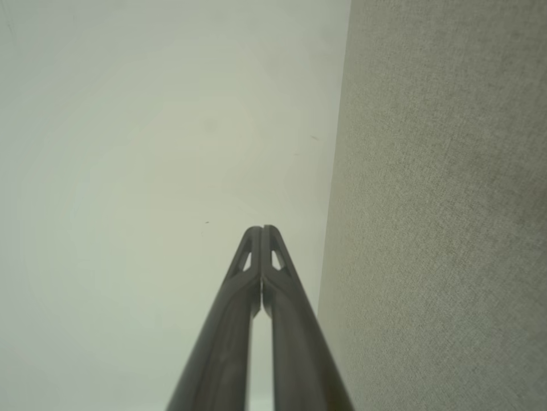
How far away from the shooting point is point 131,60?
1.289 feet

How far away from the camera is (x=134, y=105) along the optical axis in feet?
1.34

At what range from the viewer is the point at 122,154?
420 mm

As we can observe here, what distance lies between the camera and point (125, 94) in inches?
15.82

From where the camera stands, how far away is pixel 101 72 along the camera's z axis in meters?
0.39
